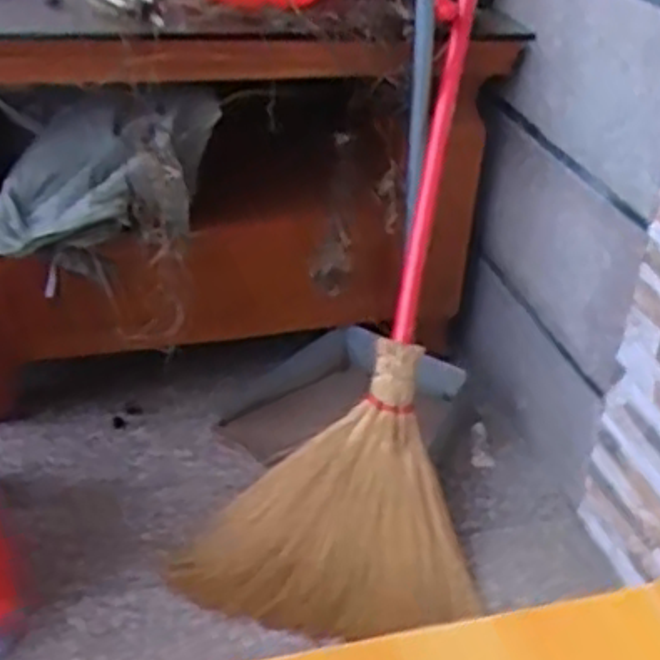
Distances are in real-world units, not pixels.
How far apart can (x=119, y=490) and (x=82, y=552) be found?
0.101 m

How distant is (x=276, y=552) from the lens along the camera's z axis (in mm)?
1092

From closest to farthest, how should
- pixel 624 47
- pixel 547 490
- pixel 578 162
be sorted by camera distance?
pixel 624 47 → pixel 578 162 → pixel 547 490

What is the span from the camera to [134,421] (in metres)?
1.309

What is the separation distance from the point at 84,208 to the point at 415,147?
0.414m

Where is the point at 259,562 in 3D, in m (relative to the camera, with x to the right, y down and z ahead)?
(-0.079, 0.264, 1.092)

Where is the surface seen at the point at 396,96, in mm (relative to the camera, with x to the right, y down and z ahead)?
(86, -300, 1187)

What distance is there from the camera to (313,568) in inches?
43.75

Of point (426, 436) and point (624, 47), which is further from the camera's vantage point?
point (426, 436)

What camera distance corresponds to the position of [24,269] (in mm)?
1136

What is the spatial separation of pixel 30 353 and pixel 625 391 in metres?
0.751

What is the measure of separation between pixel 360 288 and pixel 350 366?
12.6 cm

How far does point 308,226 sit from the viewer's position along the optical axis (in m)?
1.253

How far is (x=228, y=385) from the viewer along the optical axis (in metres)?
1.339

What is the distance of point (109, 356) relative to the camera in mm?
1277

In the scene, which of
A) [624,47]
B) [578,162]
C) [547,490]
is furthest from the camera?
[547,490]

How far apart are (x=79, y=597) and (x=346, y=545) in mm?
297

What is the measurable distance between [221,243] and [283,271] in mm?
102

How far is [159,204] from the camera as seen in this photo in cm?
113.7

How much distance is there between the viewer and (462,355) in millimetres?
1465

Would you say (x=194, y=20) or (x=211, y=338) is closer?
(x=194, y=20)

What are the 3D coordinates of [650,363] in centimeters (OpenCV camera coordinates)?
(35.7, 3.8, 102.2)

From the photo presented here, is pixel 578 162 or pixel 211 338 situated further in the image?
pixel 211 338
